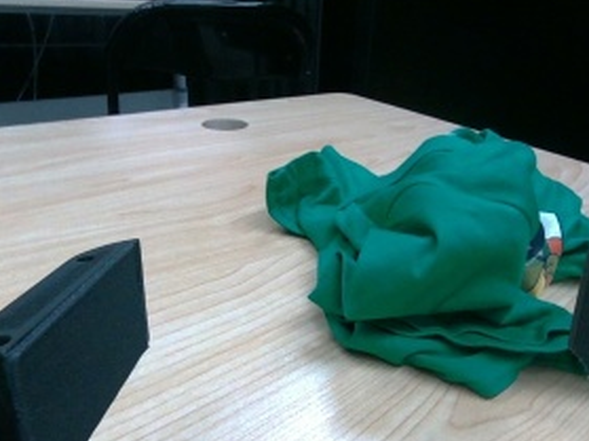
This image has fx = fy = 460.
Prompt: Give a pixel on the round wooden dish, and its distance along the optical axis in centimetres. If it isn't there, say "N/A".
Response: N/A

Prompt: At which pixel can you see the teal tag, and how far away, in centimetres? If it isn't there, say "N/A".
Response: N/A

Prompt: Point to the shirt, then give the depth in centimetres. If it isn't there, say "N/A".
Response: <438, 254>, 16 centimeters

